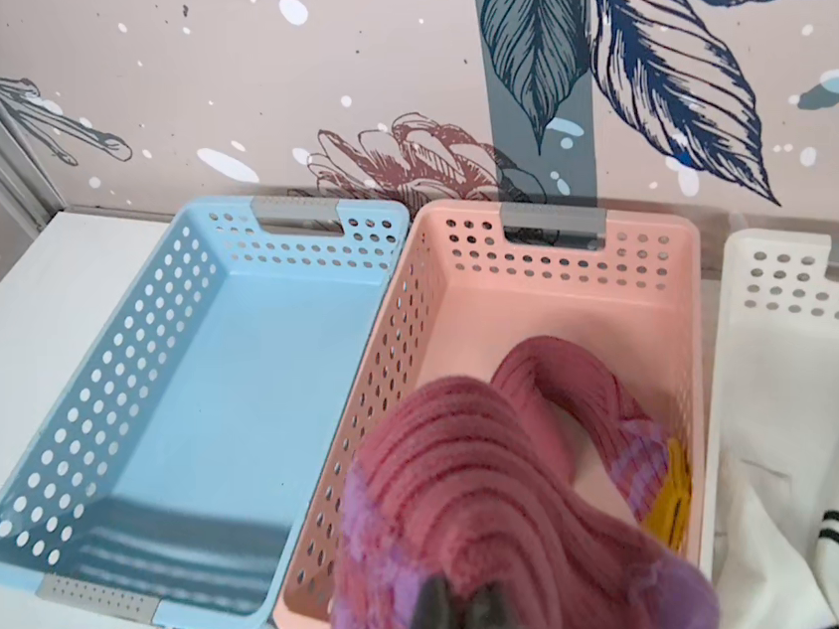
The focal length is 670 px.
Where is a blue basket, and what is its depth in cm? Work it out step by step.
Position in the image: (148, 511)
Opposite edges: (109, 611), (257, 199)
Size in pixels = √((257 - 109)² + (611 - 199)²) = 438 px
Physical size ≈ 29.9 cm
Depth = focal length × physical size / size in pixels = 670 × 29.9 / 438 = 45.7 cm
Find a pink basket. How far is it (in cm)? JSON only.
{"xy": [486, 291], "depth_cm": 56.5}
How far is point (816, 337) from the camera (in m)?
0.481
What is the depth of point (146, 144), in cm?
68.5
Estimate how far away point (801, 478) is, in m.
0.425
